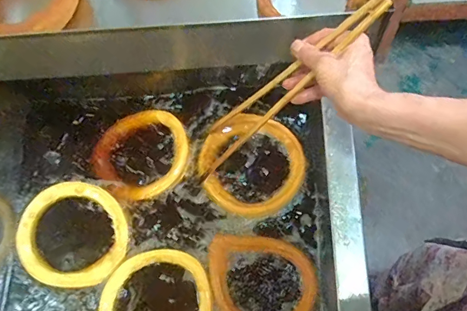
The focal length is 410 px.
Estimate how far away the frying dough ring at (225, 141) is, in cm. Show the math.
Edges: (195, 166), (306, 165)
Physical size: about 17.3 cm
Size in the image = sqrt((306 - 195)^2 + (166 - 165)^2) = 111 px
Depth = focal length * physical size / size in the image = 410 * 17.3 / 111 = 63.9 cm
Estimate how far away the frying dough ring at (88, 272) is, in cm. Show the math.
Edges: (14, 237), (129, 237)
Physical size: about 17.7 cm
Size in the image = 129 - 14 = 115 px
Depth = focal length * physical size / size in the image = 410 * 17.7 / 115 = 63.1 cm
